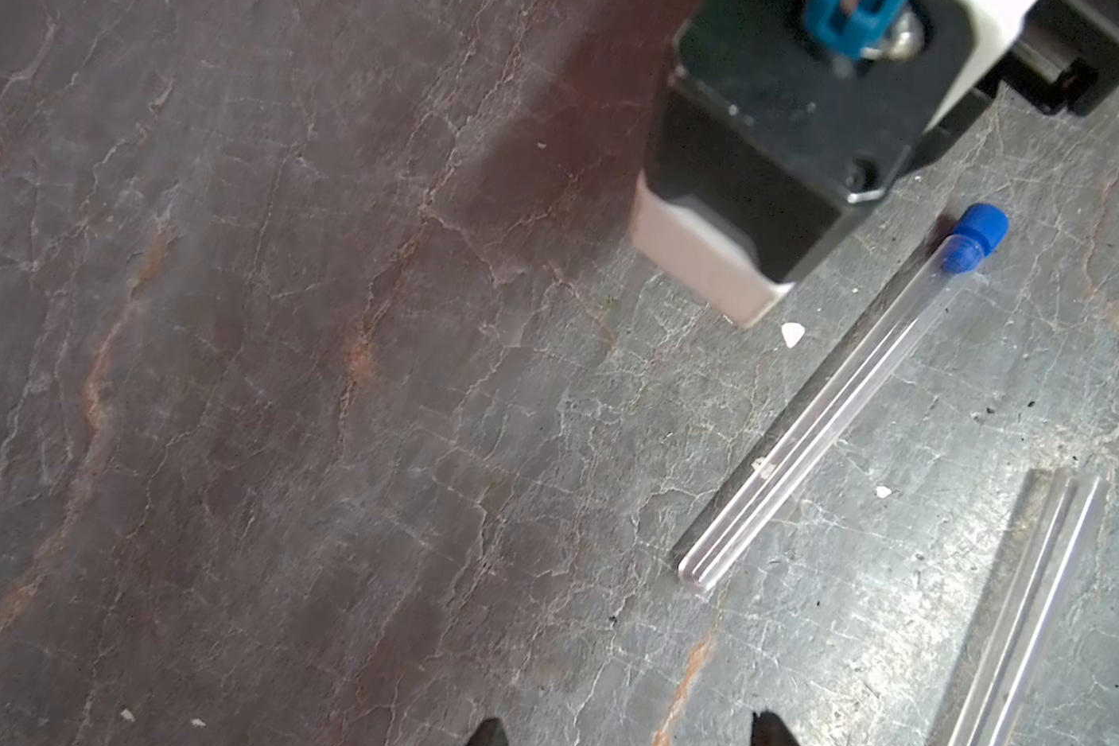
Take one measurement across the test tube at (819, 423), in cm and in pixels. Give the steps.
Real size ≈ 16.5 cm
Edges: (685, 583), (999, 209)
Size in pixels = sqrt((999 - 685)^2 + (583 - 209)^2) = 488 px
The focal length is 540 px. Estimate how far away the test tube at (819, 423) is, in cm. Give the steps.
Depth = focal length * real size / size in pixels = 540 * 16.5 / 488 = 18.3 cm
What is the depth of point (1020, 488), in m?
0.193
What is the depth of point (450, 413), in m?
0.209
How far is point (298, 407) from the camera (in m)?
0.214
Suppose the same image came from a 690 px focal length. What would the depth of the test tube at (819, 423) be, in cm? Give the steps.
Depth = focal length * real size / size in pixels = 690 * 16.5 / 488 = 23.3 cm
